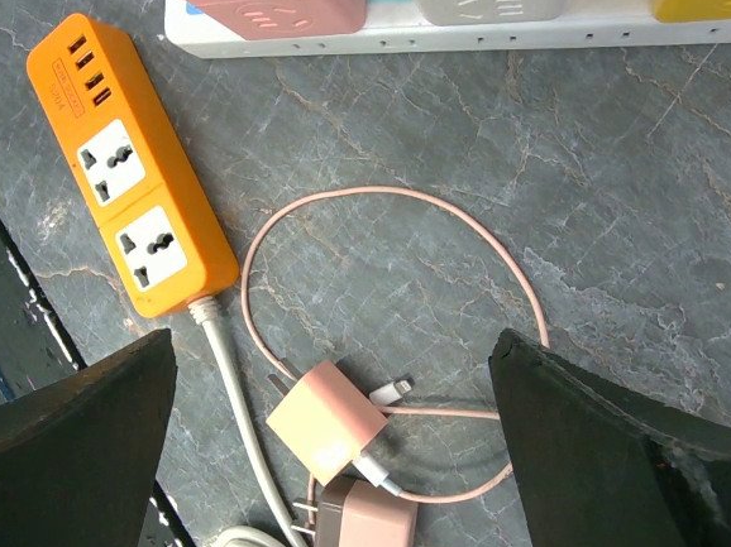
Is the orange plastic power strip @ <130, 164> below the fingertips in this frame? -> No.
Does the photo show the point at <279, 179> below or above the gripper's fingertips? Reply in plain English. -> The point at <279, 179> appears above the gripper's fingertips in the photo.
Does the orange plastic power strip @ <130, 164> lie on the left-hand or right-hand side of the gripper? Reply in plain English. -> For the orange plastic power strip @ <130, 164>, it's left.
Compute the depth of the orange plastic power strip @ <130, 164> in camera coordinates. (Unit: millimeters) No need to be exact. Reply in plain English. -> 273 mm from the camera.
